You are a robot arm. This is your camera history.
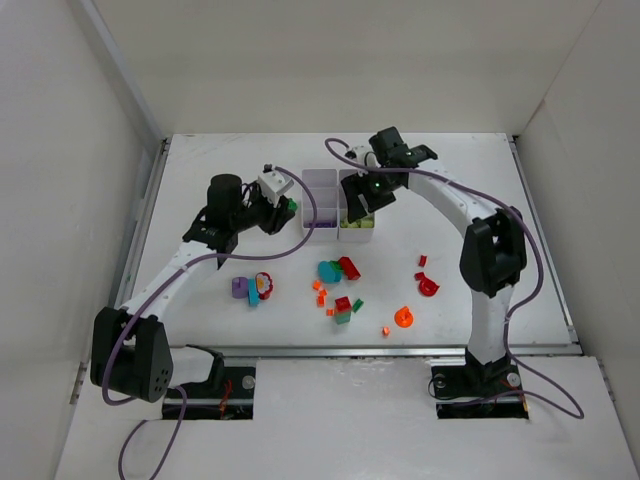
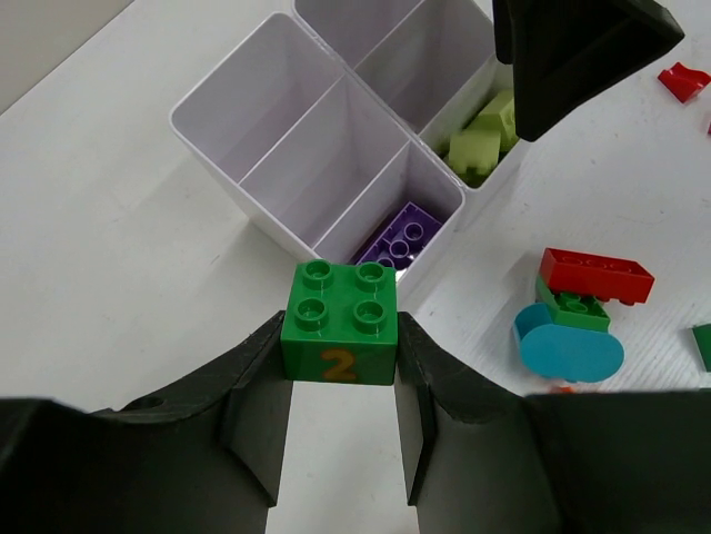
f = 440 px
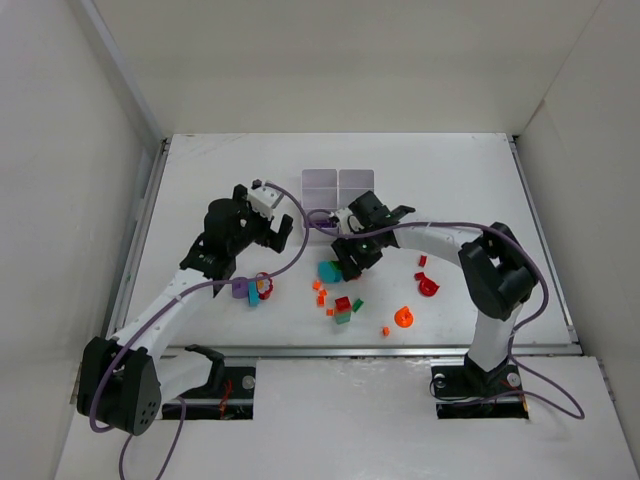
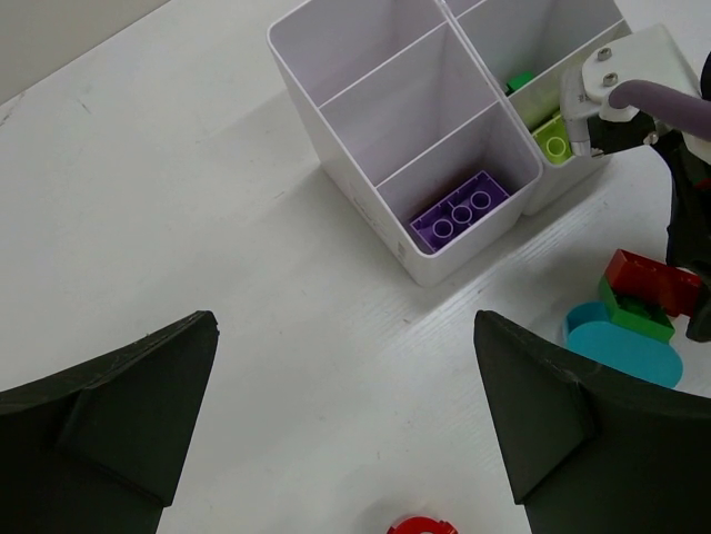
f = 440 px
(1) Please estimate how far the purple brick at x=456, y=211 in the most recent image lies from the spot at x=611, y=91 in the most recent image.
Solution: Around 12.3 cm.
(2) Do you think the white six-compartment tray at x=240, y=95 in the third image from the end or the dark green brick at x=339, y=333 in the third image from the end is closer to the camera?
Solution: The dark green brick.
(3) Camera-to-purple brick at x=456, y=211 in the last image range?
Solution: Around 28.8 cm.
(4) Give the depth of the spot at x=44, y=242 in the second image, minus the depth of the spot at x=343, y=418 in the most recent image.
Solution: 7.0 cm.
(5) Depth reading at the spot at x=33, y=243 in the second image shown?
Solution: Around 36.7 cm.
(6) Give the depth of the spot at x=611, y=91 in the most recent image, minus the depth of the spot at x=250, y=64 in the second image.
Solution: -7.7 cm.
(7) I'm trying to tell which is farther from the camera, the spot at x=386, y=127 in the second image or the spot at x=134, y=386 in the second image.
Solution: The spot at x=134, y=386 in the second image.
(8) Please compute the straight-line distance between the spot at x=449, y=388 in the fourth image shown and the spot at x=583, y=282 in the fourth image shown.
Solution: Around 12.1 cm.
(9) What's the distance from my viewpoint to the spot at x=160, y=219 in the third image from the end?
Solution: Around 36.5 cm.
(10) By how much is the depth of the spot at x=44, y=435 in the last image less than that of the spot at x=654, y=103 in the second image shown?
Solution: 28.9 cm.
